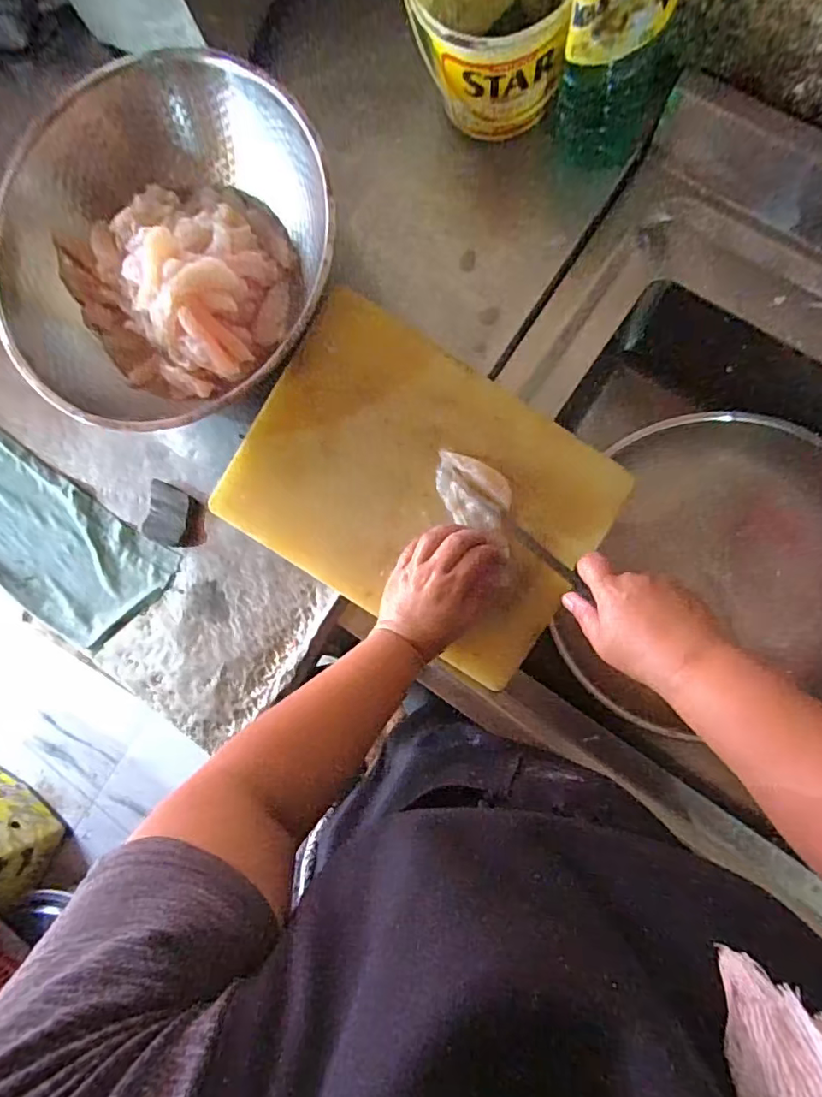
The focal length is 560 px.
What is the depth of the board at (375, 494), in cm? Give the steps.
Opposite edges: (267, 398), (564, 588)
True size: about 35.8 cm
Size in pixels = sqrt((564 - 267)^2 + (588 - 398)^2) = 353 px
Distance from the camera = focal length * true size / size in pixels = 560 * 35.8 / 353 = 56.8 cm
